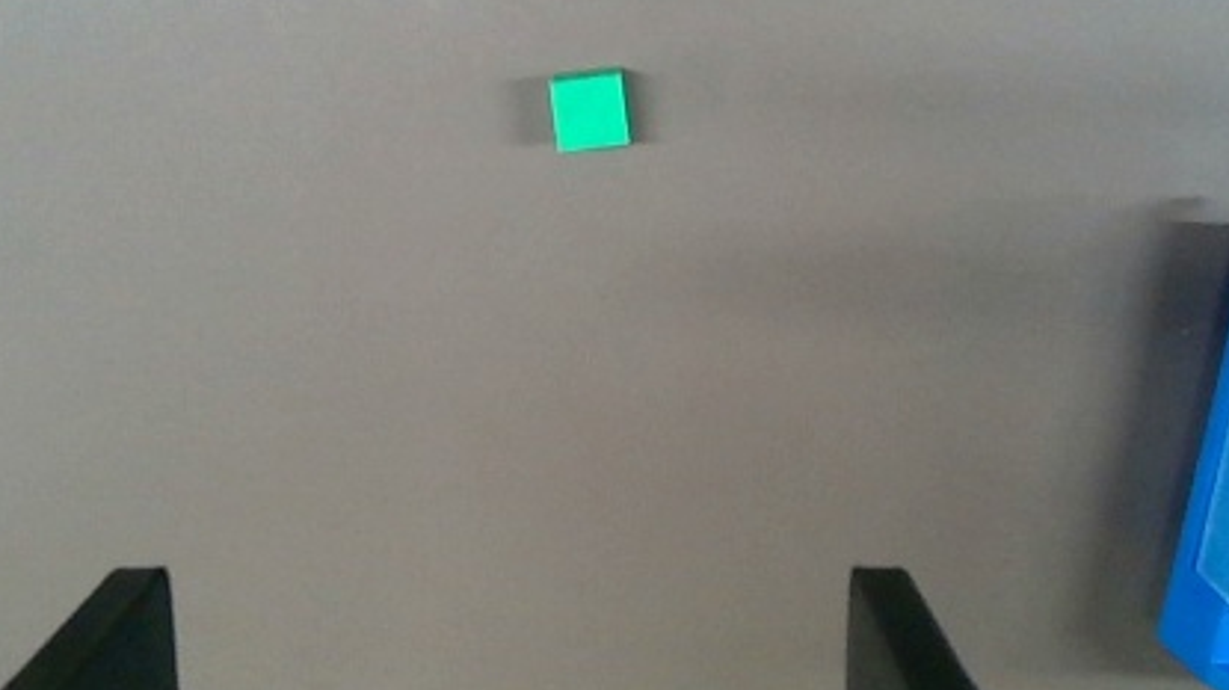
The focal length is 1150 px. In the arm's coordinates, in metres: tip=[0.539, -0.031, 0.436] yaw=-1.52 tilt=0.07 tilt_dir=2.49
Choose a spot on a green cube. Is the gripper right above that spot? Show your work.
Green cube: pixel (587, 114)
Where the gripper would land: (602, 222)
Gap right in the picture ≈ -0.006 m
Gap up in the picture ≈ 0.053 m
Picture right, in the arm's axes = (cos(yaw), sin(yaw)) = (cos(-1.52), sin(-1.52)) = (0.051, -0.999)
Picture up, in the arm's axes = (-sin(yaw), cos(yaw)) = (0.999, 0.051)
Move = gap right × picture right + gap up × picture up = -0.006 × (0.051, -0.999) + 0.053 × (0.999, 0.051) = (0.053, 0.009) m
Target = tip + move = (0.539, -0.031) + (0.053, 0.009) = (0.592, -0.022) m
Length of the move = √(0.053² + 0.009²) = 0.054 m
Lined up (within 0.02 m)? 0.054 ≥ 0.02, so no
